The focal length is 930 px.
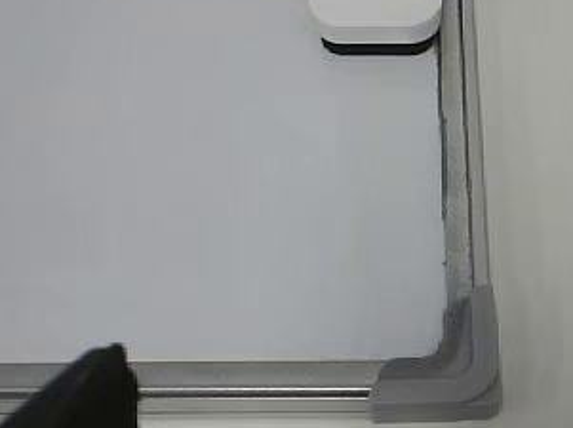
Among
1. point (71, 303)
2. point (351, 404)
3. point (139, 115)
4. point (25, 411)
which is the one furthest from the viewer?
point (139, 115)

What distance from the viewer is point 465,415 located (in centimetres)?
33.0

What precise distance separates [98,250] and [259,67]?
11.6 centimetres

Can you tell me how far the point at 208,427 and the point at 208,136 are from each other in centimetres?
13.5

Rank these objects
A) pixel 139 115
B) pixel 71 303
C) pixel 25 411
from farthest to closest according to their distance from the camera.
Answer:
pixel 139 115, pixel 71 303, pixel 25 411

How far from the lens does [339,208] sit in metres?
0.389

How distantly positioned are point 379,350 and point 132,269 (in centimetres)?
10.7

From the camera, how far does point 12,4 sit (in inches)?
19.12

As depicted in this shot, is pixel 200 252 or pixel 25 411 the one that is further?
pixel 200 252

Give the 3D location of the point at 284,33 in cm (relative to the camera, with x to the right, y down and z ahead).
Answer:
(-0.1, -8.7, 45.1)

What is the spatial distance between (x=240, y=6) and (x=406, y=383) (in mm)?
221

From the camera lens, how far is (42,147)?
429 mm

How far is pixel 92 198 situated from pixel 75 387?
1.015ft

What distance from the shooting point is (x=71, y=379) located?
0.109m

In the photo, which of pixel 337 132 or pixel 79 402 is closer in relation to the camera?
pixel 79 402

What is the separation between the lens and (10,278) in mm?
390

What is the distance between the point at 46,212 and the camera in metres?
0.407

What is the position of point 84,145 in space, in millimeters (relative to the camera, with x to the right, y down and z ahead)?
(-88, -30, 426)

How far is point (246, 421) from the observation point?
345 millimetres

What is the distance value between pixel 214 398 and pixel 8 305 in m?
0.096

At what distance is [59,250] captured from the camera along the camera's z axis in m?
0.395

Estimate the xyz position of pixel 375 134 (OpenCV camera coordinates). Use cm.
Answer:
(3.9, -3.5, 40.9)
